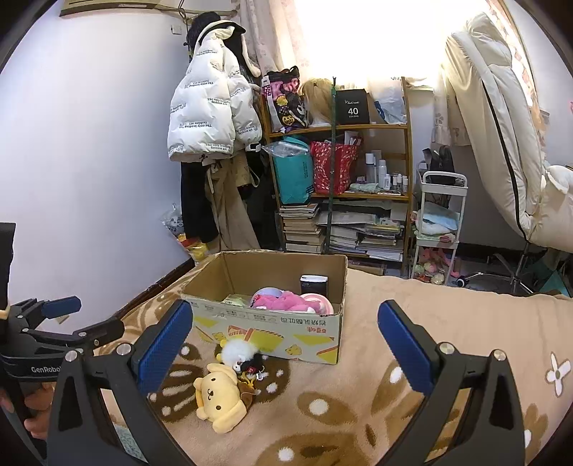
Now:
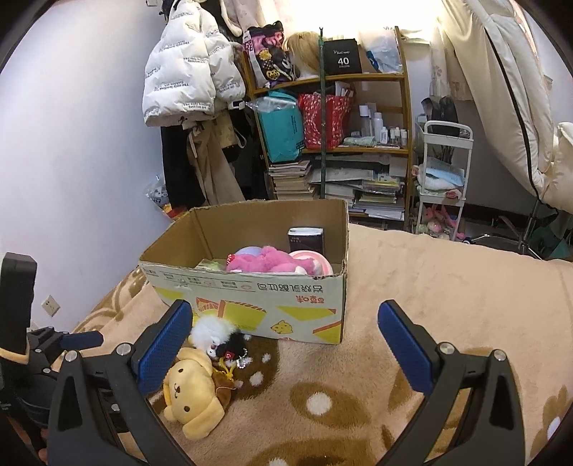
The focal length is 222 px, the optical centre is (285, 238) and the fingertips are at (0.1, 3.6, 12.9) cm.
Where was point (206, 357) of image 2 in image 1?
[232, 371]
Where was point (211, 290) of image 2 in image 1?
[243, 321]
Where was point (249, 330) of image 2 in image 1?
[268, 351]
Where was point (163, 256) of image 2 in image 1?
[198, 290]
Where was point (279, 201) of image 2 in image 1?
[293, 252]
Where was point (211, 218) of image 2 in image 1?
[237, 261]
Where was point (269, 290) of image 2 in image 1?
[288, 322]
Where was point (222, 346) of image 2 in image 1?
[247, 362]
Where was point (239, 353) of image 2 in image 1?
[259, 368]
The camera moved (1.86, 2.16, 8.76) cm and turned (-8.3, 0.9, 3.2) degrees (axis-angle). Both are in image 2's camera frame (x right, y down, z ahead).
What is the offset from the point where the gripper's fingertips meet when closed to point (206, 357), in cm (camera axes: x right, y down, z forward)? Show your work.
In image 1: (232, 371)
Lens distortion: too large to triangulate
Estimated depth ≈ 22.2 cm
Right of the camera ≈ -9.3 cm
Down from the camera ≈ 14.1 cm
From the fingertips = (right, down, depth) - fingertips = (-9.3, 14.1, 22.2) - (0.1, 3.6, 12.9) = (-9.4, 10.5, 9.3) cm
Between the fingers? no
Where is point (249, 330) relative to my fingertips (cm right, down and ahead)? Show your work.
In image 1: (268, 351)
Lens distortion: small
With the camera's turn undone = (268, 351) rotated by (8.3, -0.9, -3.2) degrees = (271, 314)
Parallax in x = 271 - 249 = 22 px
Pixels from centre = 271 - 285 = -14 px
Depth = (focal length * move right - pixels from centre * move ahead) / parallax = (222 * 1.86 - (-14) * 8.76) / 22 = (412.92 - (-122.64)) / 22 = 535.56 / 22 = 24.3 cm
Right of the camera ≈ -4.2 cm
Down from the camera ≈ 10.9 cm
From the fingertips = (right, down, depth) - fingertips = (-4.2, 10.9, 24.3) - (0.1, 3.6, 12.9) = (-4.3, 7.3, 11.4) cm
Between the fingers? no
